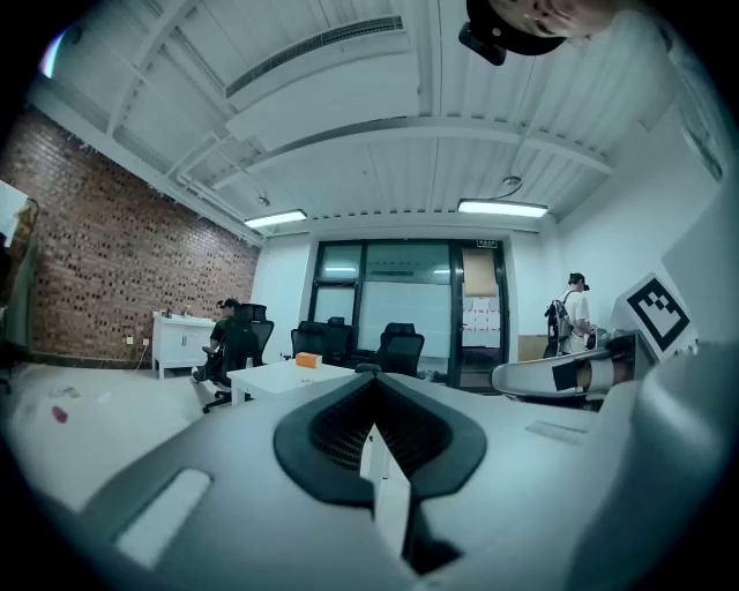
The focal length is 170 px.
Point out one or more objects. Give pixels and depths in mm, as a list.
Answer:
- table [283,378]: 777 mm

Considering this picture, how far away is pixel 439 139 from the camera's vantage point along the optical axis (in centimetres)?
136.6

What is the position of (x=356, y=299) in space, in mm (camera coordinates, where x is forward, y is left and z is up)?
(2995, 283, -168)

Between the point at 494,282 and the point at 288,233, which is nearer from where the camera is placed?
the point at 494,282

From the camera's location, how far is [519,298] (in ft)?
7.087

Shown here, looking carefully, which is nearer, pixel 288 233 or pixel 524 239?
pixel 524 239

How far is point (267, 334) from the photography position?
5.120 ft

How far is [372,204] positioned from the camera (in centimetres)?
259.1

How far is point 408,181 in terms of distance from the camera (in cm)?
204.0

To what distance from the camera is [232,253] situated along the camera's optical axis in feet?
8.906

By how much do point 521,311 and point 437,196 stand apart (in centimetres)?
210.6

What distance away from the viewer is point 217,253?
7.905ft

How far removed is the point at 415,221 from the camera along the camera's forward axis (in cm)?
267.1

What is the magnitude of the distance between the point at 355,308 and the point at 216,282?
2515mm

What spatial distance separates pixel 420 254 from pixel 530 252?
6.193 feet

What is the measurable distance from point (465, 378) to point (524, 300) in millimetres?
1516

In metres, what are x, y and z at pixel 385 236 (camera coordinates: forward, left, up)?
(3.045, -0.226, 0.972)

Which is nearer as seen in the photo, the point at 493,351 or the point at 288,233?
the point at 493,351
